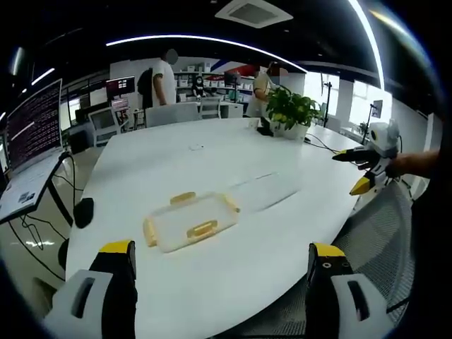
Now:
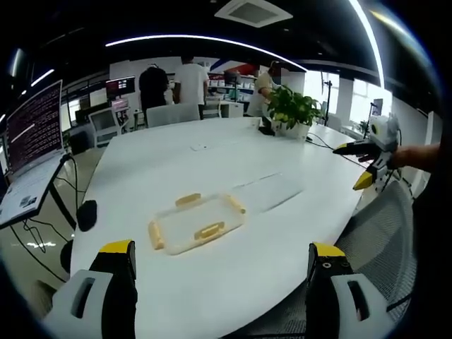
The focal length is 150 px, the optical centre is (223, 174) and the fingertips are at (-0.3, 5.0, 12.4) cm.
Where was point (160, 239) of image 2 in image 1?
[154, 236]
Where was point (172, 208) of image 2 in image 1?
[167, 206]
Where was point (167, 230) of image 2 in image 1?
[161, 227]
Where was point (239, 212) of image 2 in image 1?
[234, 211]
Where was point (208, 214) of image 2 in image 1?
[202, 212]
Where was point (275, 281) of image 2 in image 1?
[269, 280]
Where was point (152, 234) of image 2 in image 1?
[147, 232]
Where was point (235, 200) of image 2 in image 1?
[230, 199]
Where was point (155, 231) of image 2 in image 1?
[149, 229]
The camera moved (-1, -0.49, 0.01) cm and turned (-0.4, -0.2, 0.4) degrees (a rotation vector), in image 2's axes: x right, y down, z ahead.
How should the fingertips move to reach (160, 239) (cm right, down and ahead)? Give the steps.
Match in image 1: (154, 236)
Lens distortion: too large to triangulate
Depth ≈ 24.1 cm
Right of the camera ≈ -11.6 cm
Down from the camera ≈ 11.9 cm
Offset = (right, down, depth) - fingertips = (-11.6, 11.9, 24.1) - (-0.3, 5.0, 12.4) = (-11.3, 6.9, 11.7) cm
Would the fingertips close on that exact spot? no
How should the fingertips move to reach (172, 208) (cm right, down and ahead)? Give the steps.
Match in image 1: (167, 206)
Lens distortion: small
Without the rotation = (167, 206) rotated by (0.4, 0.2, -0.4) degrees = (168, 205)
Disparity in x = 168 - 172 = -4 px, too small to triangulate
Depth ≈ 32.7 cm
Right of the camera ≈ -11.8 cm
Down from the camera ≈ 7.9 cm
Offset = (right, down, depth) - fingertips = (-11.8, 7.9, 32.7) - (-0.3, 5.0, 12.4) = (-11.5, 2.9, 20.3) cm
Would the fingertips close on that exact spot? no
